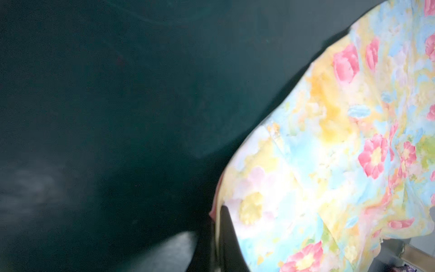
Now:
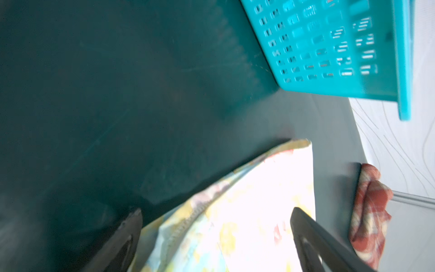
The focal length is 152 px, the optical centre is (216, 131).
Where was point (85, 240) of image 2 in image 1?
moved
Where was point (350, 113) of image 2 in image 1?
out of view
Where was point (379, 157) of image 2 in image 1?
out of view
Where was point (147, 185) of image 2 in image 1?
moved
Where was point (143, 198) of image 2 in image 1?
moved
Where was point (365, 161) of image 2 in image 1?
out of view
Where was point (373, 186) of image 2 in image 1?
out of view
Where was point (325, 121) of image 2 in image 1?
out of view
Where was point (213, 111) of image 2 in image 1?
out of view
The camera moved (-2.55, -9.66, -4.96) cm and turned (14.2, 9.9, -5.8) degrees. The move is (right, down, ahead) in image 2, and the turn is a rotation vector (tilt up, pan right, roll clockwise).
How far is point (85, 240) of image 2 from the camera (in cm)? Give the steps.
Match in image 1: it moved, so can't triangulate
Depth ≈ 8.0 cm
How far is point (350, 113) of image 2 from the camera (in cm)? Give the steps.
Match in image 1: out of view, so can't triangulate
Depth ≈ 38.4 cm
